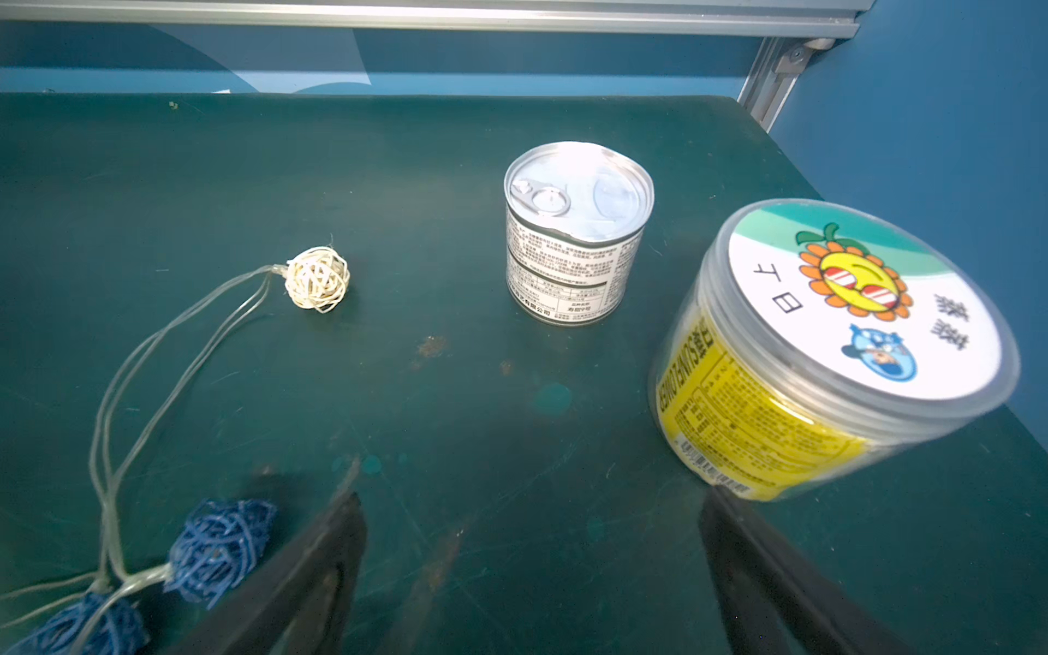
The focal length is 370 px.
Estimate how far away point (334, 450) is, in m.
0.164
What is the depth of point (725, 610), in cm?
8.8
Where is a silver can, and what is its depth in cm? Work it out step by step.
Location: (580, 192)
Edges: (506, 233), (642, 233)
Apparent size = 642 - 506 = 136 px
Physical size ~ 6.7 cm
Depth = focal length * physical size / apparent size = 370 * 6.7 / 136 = 18.2 cm
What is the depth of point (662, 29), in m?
0.328
